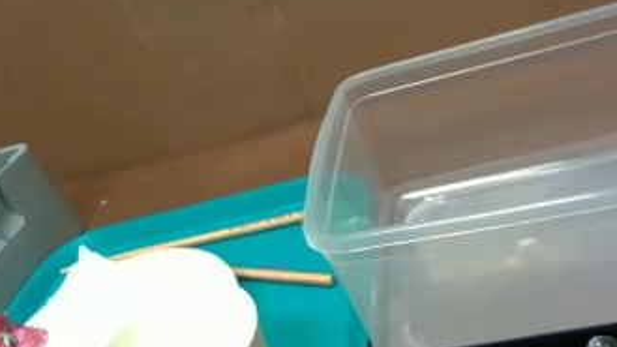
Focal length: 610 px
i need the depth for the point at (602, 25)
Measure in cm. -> approximately 37.1cm
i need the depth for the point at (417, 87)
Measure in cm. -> approximately 40.0cm
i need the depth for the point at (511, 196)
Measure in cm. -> approximately 40.9cm
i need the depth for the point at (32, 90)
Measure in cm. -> approximately 67.0cm
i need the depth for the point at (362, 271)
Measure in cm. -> approximately 27.1cm
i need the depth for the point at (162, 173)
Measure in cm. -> approximately 66.0cm
